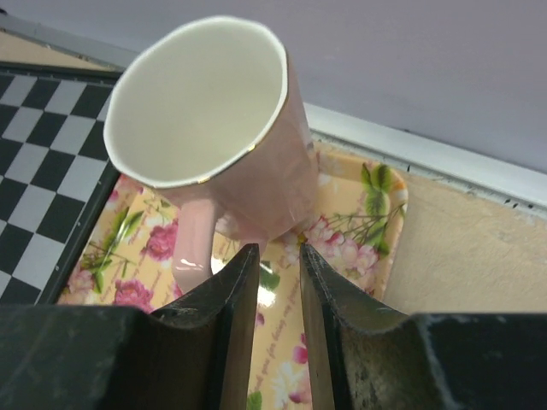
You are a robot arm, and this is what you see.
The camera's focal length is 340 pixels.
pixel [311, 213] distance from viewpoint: 22.3 cm.
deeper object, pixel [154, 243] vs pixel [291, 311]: Pixel [154, 243].
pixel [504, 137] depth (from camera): 20.3 cm.
